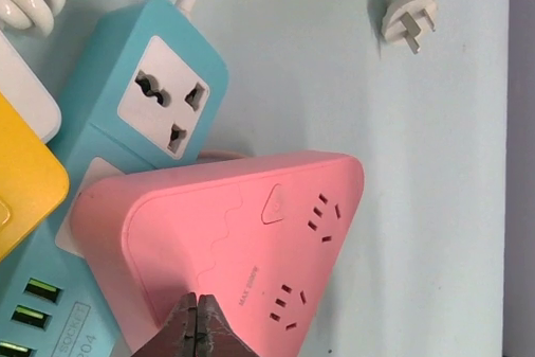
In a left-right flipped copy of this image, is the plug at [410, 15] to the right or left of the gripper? left
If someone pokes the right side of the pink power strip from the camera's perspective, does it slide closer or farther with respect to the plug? farther
